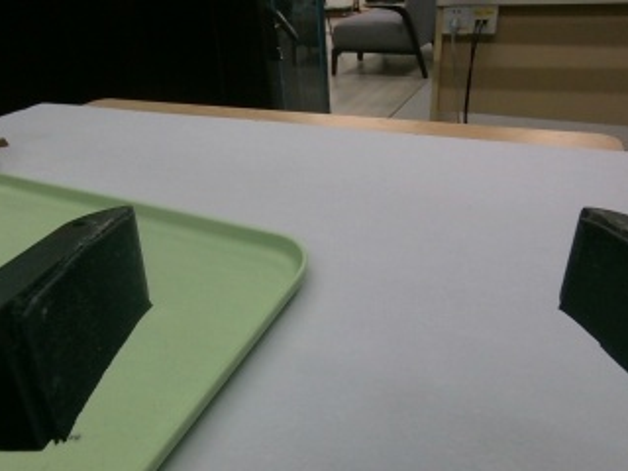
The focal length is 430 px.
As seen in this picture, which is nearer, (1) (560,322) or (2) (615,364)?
(2) (615,364)

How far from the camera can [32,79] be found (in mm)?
952

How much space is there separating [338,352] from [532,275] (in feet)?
0.415

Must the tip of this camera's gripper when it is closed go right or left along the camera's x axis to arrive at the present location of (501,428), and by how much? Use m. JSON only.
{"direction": "right", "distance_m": 0.063}

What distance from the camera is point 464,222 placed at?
303 millimetres

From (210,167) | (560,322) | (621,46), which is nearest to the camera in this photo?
(560,322)

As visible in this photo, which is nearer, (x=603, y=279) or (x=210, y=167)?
(x=603, y=279)

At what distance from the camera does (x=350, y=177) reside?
1.260 feet

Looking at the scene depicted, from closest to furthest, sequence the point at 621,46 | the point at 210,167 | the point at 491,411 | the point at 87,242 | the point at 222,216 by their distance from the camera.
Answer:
the point at 87,242
the point at 491,411
the point at 222,216
the point at 210,167
the point at 621,46

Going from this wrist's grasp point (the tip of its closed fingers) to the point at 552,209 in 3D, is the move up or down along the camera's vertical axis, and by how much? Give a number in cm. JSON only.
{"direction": "up", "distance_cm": 2.6}

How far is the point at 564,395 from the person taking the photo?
180 millimetres

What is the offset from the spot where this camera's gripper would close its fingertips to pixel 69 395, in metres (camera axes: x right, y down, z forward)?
(-0.052, 0.019, -0.043)

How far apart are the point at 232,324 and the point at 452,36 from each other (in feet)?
4.395

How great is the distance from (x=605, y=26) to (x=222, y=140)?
1.175 metres

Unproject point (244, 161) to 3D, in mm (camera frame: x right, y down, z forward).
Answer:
(-70, -75, 437)

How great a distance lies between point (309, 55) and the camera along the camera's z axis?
1.835 m

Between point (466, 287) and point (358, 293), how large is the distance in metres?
0.063

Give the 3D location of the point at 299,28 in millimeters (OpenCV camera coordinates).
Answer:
(-59, -844, 1735)

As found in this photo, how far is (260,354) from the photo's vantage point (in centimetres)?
22.0

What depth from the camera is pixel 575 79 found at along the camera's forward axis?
1204 mm

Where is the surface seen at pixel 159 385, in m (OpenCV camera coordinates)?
(-0.073, 0.071, 0.205)

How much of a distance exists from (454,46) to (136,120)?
1.077 metres

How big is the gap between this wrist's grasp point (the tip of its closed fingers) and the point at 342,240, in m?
0.188

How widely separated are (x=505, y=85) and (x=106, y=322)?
4.771 ft

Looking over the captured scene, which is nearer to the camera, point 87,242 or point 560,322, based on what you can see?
point 87,242

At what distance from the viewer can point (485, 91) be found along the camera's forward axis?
1334mm

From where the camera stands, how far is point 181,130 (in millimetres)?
546
